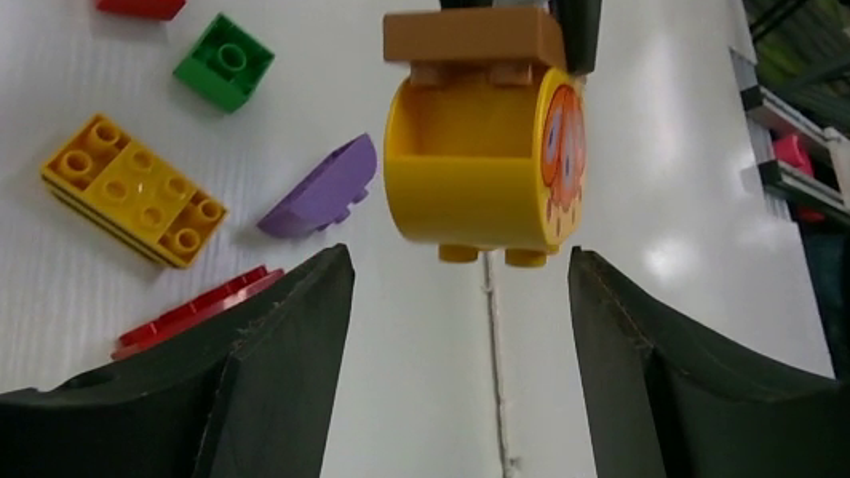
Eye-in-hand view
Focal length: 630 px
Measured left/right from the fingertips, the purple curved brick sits 6.8 centimetres to the left.
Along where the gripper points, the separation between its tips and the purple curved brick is 10.1 centimetres.
